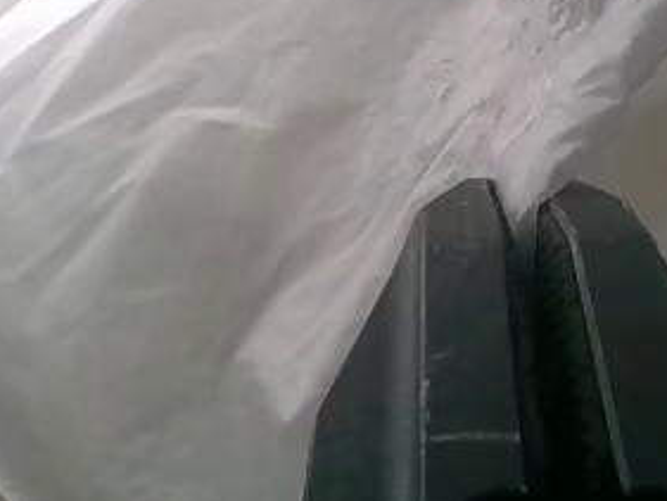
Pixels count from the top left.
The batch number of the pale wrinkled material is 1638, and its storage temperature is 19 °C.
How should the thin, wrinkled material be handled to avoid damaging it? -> It should be held with a gentle but secure grip and moved slowly so that it does not tear.
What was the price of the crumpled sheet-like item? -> The photo cannot tell this.
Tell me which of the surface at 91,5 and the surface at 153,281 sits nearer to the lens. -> The surface at 153,281, it seems.
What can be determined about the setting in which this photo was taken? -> The setting is largely hidden, as pale, wrinkled material fills most of the view and only a plain background shows at the right.
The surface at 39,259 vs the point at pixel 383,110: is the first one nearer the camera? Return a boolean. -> False
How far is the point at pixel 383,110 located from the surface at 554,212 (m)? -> They're about 0.064 meters apart.
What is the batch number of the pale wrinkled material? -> The batch number of the pale wrinkled material is 1638.
